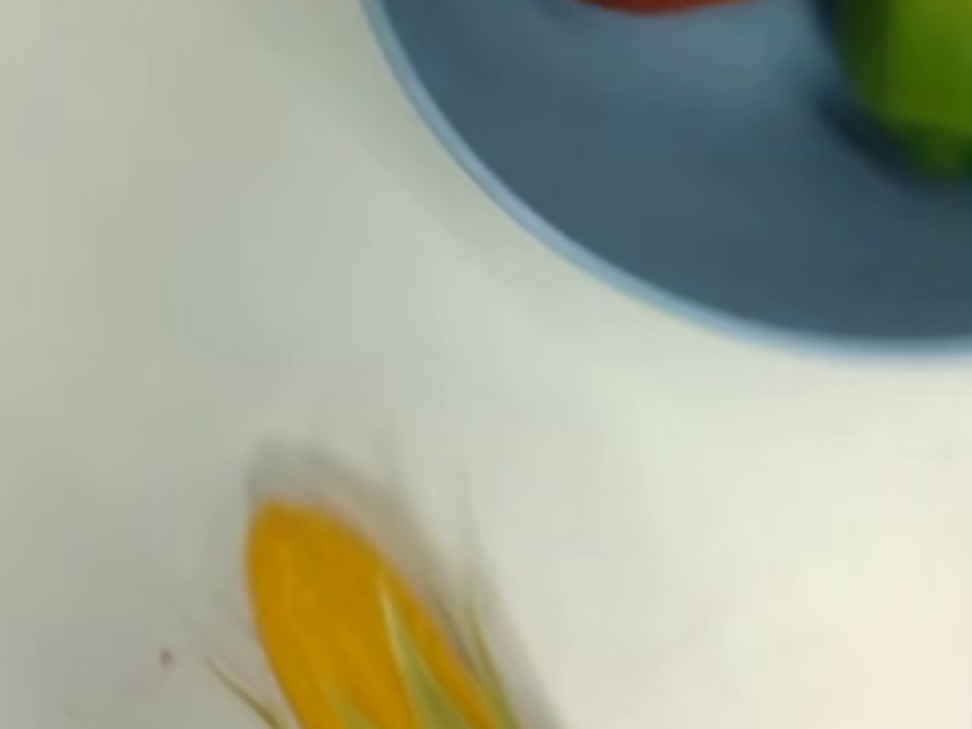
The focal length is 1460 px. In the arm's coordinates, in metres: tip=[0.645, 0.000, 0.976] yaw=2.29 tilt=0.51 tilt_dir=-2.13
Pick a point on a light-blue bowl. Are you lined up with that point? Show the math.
Light-blue bowl: pixel (690, 154)
Spot straight below the gripper: (506, 486)
Gap right in the picture ≈ 0.041 m
Gap up in the picture ≈ 0.072 m
Picture right, in the arm's axes = (cos(yaw), sin(yaw)) = (cos(2.29), sin(2.29)) = (-0.659, 0.752)
Picture up, in the arm's axes = (-sin(yaw), cos(yaw)) = (-0.752, -0.659)
Move = gap right × picture right + gap up × picture up = 0.041 × (-0.659, 0.752) + 0.072 × (-0.752, -0.659) = (-0.081, -0.017) m
Goal = tip + move = (0.645, 0.000) + (-0.081, -0.017) = (0.564, -0.017) m
Distance to move = √((-0.081)² + (-0.017)²) = 0.083 m
Lined up (within 0.02 m)? 0.083 ≥ 0.02, so no
